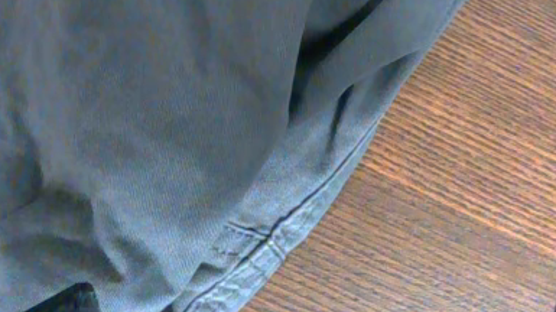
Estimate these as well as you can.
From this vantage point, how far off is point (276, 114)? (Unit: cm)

12.6

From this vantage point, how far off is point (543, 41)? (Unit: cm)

15.9

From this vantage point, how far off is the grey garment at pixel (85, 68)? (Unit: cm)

11.8

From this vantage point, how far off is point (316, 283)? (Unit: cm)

16.7

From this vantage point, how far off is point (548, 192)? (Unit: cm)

16.0

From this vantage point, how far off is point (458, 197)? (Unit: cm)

16.3

